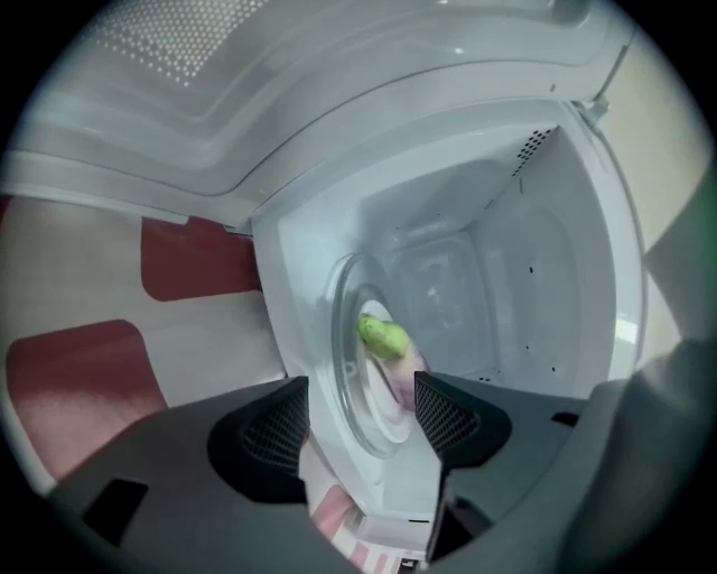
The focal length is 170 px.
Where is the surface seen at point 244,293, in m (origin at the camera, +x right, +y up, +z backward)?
(-0.085, -0.001, -0.111)

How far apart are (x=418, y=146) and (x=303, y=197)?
67mm

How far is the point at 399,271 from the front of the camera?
0.335 metres

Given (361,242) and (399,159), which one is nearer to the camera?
(399,159)

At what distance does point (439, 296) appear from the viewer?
311 mm

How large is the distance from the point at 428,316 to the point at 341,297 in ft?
0.808

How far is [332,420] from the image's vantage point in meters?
0.106

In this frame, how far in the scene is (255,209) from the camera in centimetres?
8.6

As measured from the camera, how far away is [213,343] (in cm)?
8.2

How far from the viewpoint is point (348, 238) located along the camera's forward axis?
184 mm

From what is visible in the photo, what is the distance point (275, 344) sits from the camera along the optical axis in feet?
0.405

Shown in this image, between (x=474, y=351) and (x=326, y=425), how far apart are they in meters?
0.312

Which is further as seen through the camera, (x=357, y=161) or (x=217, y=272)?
(x=217, y=272)

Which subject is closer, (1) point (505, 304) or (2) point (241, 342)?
(2) point (241, 342)

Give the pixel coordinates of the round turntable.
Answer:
[360, 404]

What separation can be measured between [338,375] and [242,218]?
12.2 cm

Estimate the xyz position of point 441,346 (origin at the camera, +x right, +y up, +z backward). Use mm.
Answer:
(167, -114, -317)

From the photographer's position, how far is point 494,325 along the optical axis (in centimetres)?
25.3
